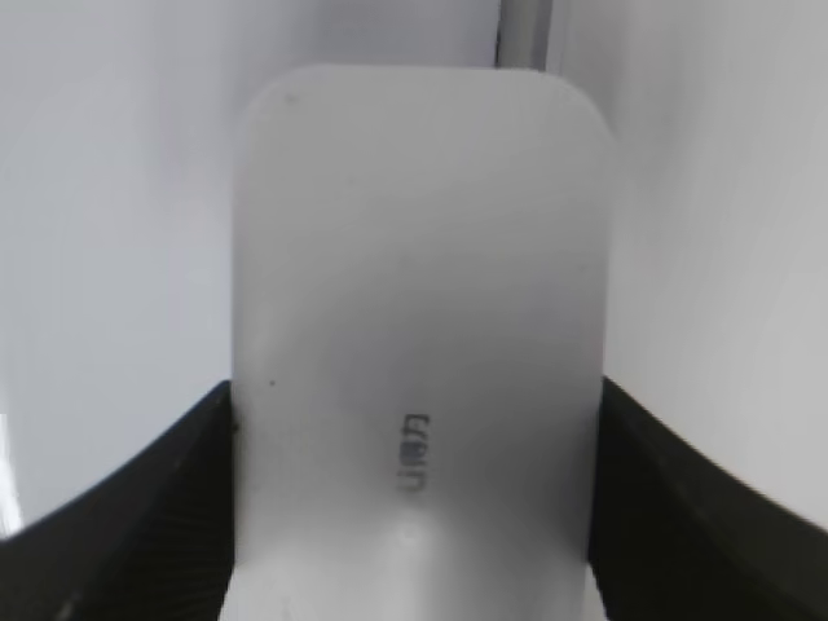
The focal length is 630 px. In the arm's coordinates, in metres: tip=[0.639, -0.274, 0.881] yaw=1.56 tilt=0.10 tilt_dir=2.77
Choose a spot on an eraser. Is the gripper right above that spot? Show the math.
Eraser: pixel (421, 325)
Where the gripper would land: (410, 420)
Error right in the picture ≈ 0.002 m
Error up in the picture ≈ 0.024 m
Picture right, in the arm's axes = (cos(yaw), sin(yaw)) = (cos(1.56), sin(1.56)) = (0.011, 1.000)
Picture up, in the arm's axes = (-sin(yaw), cos(yaw)) = (-1.000, 0.011)
Move = error right × picture right + error up × picture up = 0.002 × (0.011, 1.000) + 0.024 × (-1.000, 0.011) = (-0.024, 0.002) m
Target = tip + move = (0.639, -0.274) + (-0.024, 0.002) = (0.615, -0.272) m
Distance to move = √((-0.024)² + 0.002²) = 0.024 m
Lined up (within 0.02 m)? 0.024 ≥ 0.02, so no
